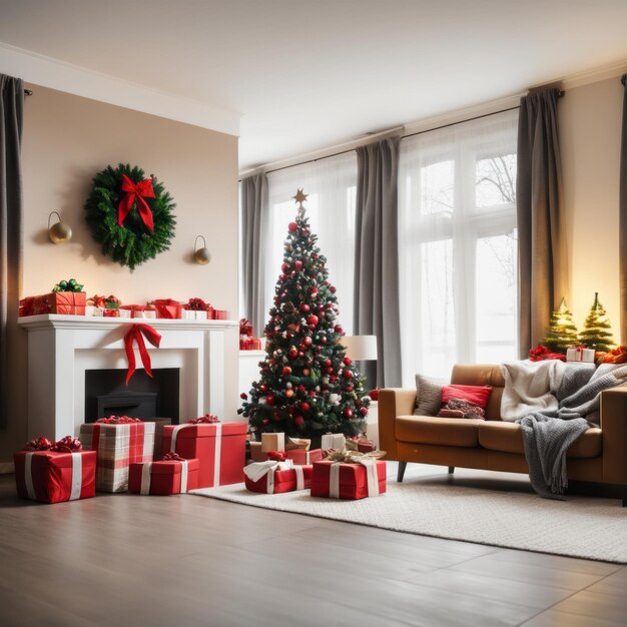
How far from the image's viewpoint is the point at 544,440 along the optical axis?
432 centimetres

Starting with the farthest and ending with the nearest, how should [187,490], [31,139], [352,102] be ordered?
[352,102], [31,139], [187,490]

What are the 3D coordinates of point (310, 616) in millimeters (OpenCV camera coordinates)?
(-8, 919, 2287)

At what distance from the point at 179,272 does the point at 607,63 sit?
12.8ft

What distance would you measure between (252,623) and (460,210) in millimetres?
5352

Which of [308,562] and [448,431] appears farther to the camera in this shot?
[448,431]

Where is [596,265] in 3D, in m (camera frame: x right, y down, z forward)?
(2.28, -0.38, 6.07)

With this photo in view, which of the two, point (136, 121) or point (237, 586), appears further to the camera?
point (136, 121)

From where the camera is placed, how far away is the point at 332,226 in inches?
321

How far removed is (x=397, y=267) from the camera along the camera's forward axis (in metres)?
7.43

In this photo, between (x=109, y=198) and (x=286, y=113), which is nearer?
(x=109, y=198)

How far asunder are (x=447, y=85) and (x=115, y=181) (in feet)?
9.47

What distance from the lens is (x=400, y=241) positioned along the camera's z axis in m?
7.47

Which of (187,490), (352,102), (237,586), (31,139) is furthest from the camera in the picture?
(352,102)

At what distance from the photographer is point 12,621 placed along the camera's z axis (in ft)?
7.38

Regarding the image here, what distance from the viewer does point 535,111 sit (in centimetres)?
642

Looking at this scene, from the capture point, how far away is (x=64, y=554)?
307cm

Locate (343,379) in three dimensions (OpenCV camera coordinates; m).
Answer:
(0.24, 0.53, 6.14)

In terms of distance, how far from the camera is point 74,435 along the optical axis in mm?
5348

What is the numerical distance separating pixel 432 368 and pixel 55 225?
3.62 metres

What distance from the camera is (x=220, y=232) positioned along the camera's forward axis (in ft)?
22.6

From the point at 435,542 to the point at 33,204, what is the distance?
3940mm

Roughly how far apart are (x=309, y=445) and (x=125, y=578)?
9.92ft
